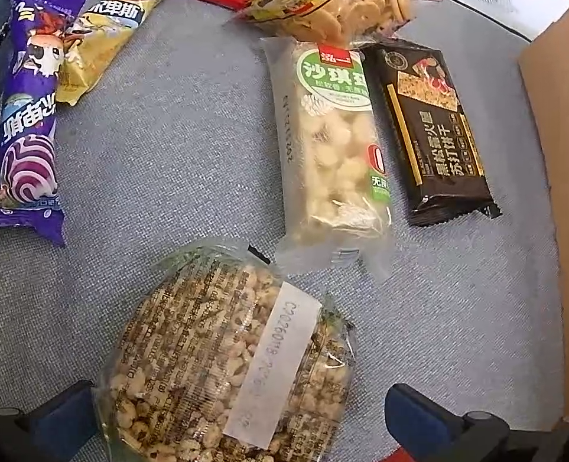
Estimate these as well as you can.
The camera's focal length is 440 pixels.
1. closer to camera: point (48, 214) or point (329, 48)?
point (48, 214)
2. Taking point (91, 246) as the reference, how far behind it is point (140, 33) in depth?
2.2 inches
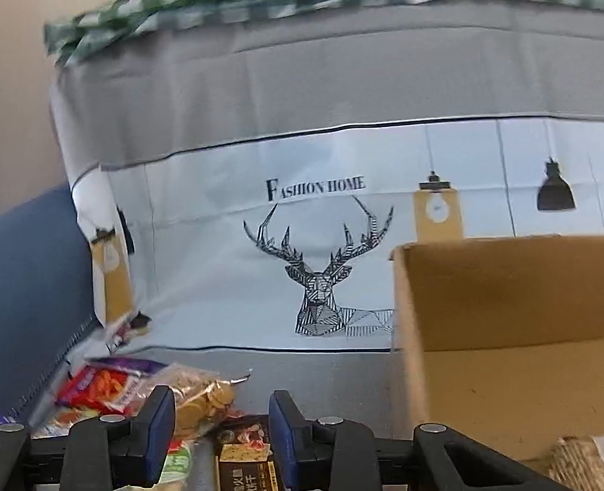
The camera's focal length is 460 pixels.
3. closer to camera: point (20, 67) or point (519, 93)?
point (519, 93)
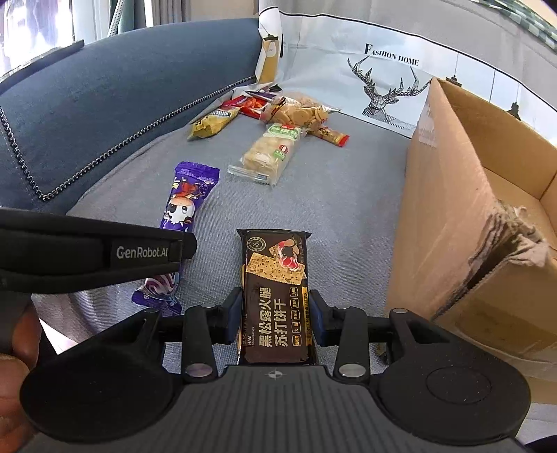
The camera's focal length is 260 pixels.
4. closer to camera: point (315, 136) or point (321, 279)?
point (321, 279)
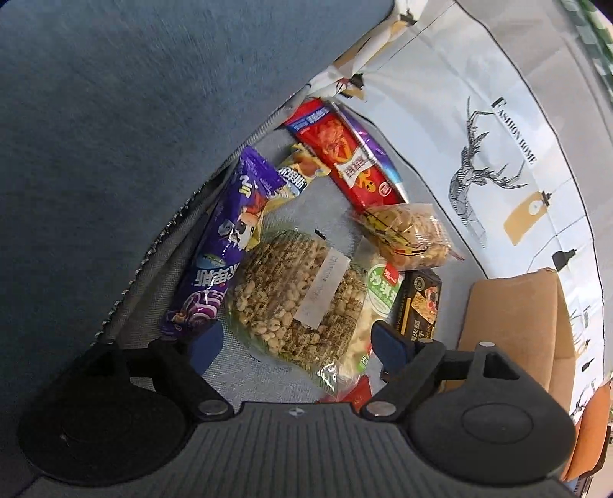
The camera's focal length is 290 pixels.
5. closer to camera: point (110, 351) or point (226, 348)?
point (110, 351)
